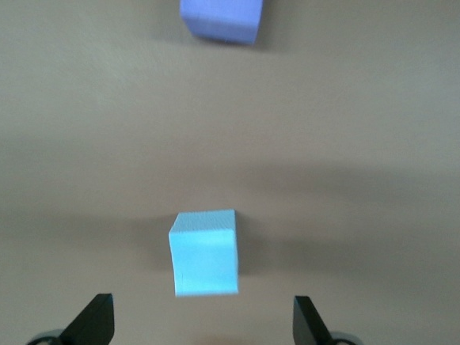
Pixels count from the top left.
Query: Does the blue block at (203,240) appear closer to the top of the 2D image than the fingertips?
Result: yes
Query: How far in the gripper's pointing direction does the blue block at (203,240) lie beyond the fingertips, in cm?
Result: ~11.2 cm
